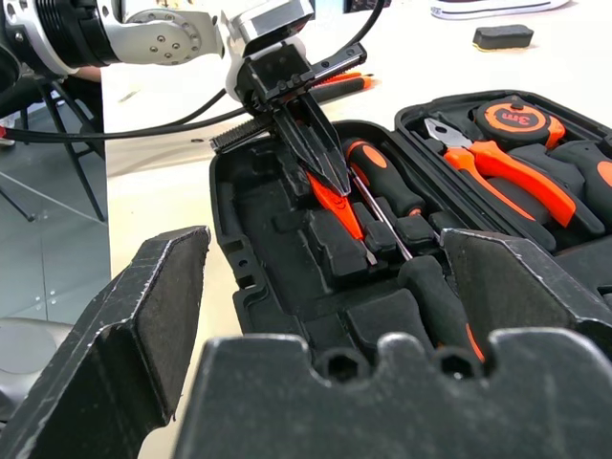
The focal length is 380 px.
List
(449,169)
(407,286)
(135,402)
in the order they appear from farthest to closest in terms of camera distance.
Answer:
1. (449,169)
2. (407,286)
3. (135,402)

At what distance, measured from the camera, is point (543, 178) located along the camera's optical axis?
9.50 inches

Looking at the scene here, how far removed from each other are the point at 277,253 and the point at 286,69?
120mm

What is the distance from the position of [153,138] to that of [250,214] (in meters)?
0.173

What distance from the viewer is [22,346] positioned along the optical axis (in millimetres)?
325

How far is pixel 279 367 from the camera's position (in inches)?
1.87

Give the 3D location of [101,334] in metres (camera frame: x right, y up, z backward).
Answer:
(-0.030, -0.016, -0.057)

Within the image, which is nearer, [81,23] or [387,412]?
[387,412]

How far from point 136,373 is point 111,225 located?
9.85 inches

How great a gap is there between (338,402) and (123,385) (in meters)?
0.038

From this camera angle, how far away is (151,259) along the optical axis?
71 mm

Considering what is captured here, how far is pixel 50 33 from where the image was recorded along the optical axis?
10.39 inches

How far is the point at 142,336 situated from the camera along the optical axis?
0.060 m

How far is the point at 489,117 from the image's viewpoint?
306 mm

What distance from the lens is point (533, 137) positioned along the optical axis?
0.283 metres

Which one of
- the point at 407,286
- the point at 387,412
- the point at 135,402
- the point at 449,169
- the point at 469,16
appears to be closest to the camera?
the point at 387,412

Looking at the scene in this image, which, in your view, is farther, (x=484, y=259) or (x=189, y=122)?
(x=189, y=122)

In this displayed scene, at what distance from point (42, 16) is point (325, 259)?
256 mm

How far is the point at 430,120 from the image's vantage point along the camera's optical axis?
1.043 ft

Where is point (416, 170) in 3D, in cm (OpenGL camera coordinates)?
(8.2, 4.0, -26.5)

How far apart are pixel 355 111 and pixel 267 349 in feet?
1.224

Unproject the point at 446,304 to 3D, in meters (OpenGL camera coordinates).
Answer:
(0.072, -0.038, -0.185)

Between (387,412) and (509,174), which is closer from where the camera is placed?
(387,412)
